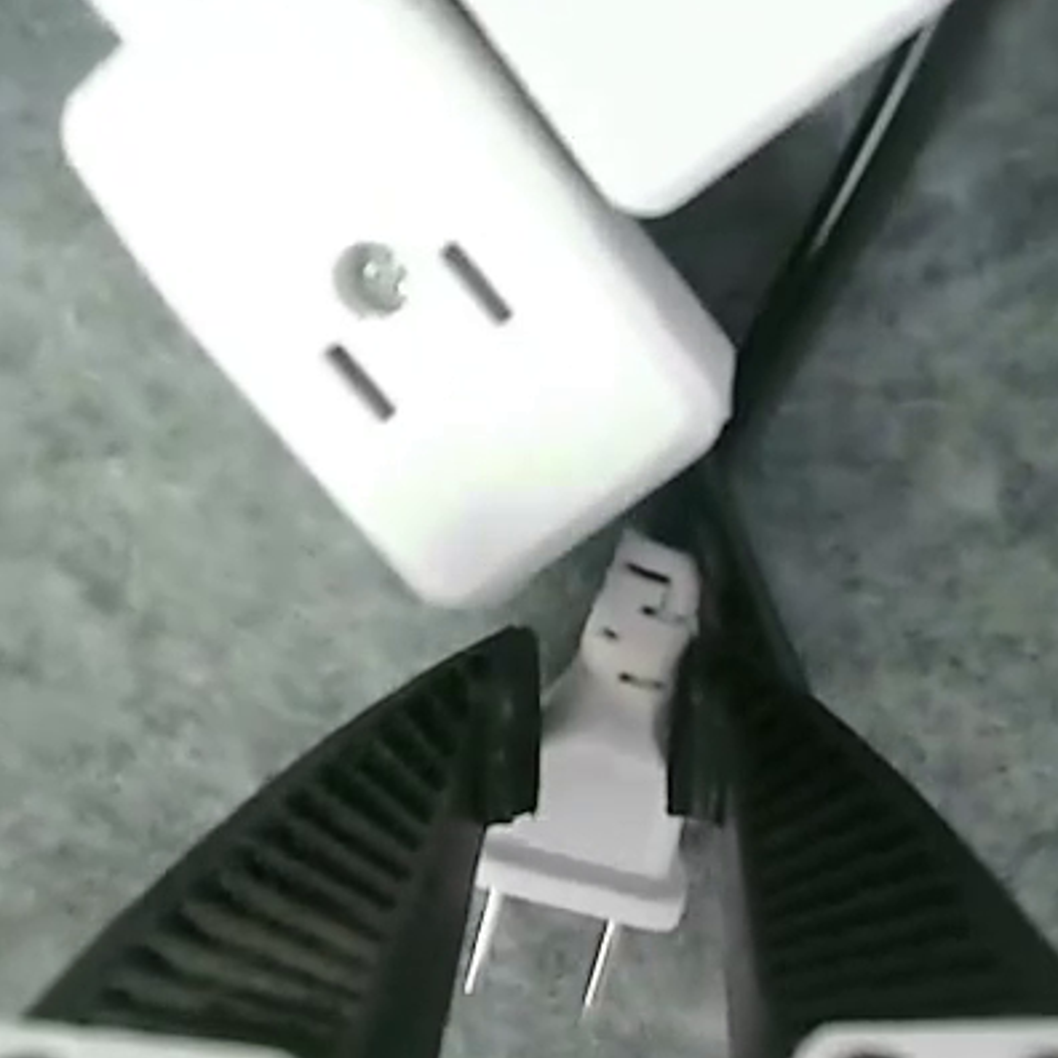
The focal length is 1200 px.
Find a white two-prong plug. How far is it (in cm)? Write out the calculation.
Position in the image: (599, 842)
Endpoints: (577, 912), (637, 535)
Apparent size = sqrt((637 - 577)^2 + (912 - 535)^2) = 382 px
Real size ≈ 3.8 cm
Distance from the camera = focal length * real size / apparent size = 1200 * 3.8 / 382 = 11.9 cm
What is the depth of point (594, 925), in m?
0.139
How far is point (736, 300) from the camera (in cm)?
11.3
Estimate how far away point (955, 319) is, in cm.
11.4
